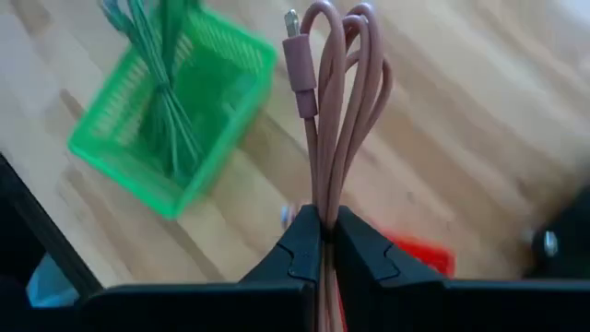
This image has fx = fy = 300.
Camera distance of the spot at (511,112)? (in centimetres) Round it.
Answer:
about 27 cm
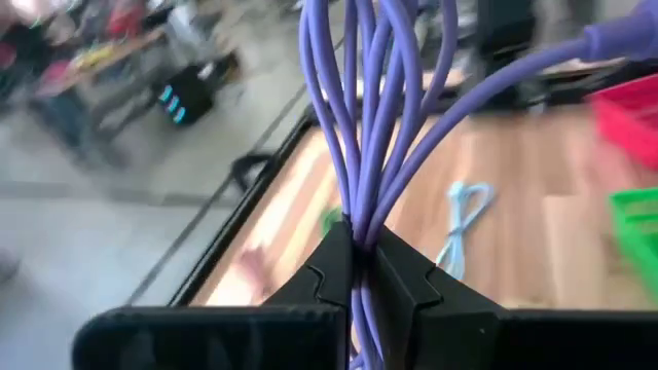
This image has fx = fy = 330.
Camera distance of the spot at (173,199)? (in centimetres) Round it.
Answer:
about 267 cm
